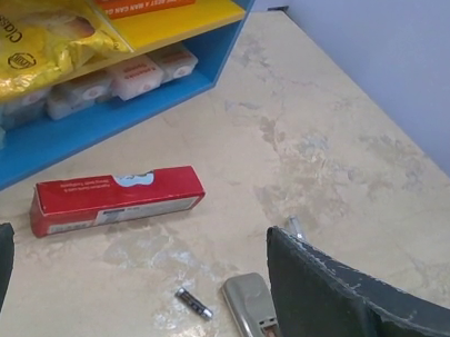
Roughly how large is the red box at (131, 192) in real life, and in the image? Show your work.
Real size ≈ 18.9 cm
Endpoints: (30, 211), (198, 180)
Size in the image = √((198 - 30)² + (211 - 180)²) = 171 px
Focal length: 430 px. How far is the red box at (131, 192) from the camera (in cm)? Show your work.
Distance = focal length · real size / size in the image = 430 · 18.9 / 171 = 47.5 cm
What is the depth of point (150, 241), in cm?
48.6
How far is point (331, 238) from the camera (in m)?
0.56
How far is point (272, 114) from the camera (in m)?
0.70
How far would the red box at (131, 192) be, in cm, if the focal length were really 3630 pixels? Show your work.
Distance = focal length · real size / size in the image = 3630 · 18.9 / 171 = 401.2 cm
